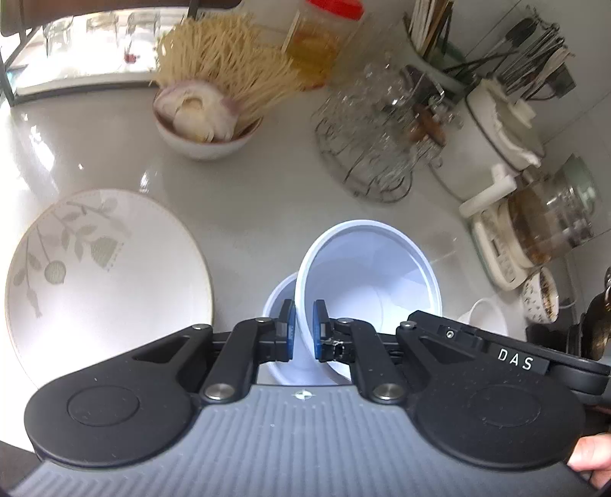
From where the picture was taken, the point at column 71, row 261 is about 18.6 centimetres away.
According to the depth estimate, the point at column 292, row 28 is 35.5 centimetres from the camera.
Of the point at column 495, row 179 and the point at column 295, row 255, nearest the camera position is the point at column 295, row 255.
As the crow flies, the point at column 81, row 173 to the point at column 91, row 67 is 18.8 centimetres.
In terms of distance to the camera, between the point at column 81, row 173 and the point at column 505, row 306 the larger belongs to the point at column 505, row 306.
